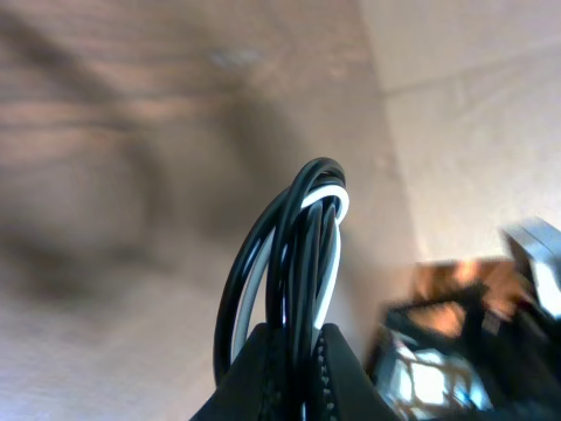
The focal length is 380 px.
Input: Which lies at a shorter distance from the camera: the spot at column 293, row 28 or the spot at column 504, row 326?
Output: The spot at column 504, row 326.
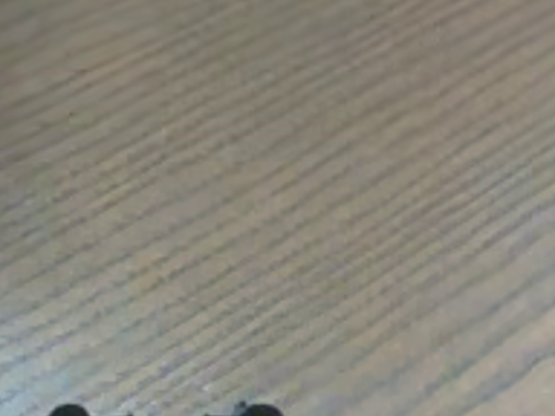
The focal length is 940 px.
Input: Which lies at a shorter distance from the camera: the spot at column 515, row 391 or the spot at column 276, row 296?
Output: The spot at column 276, row 296.
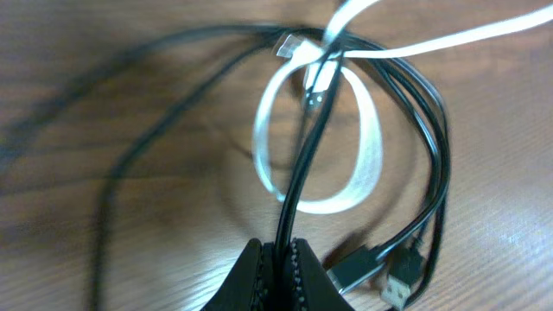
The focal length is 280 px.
Input: Which lies at a shorter distance from the camera: the spot at column 409, row 135 or the spot at column 7, row 142?
Output: The spot at column 7, row 142.
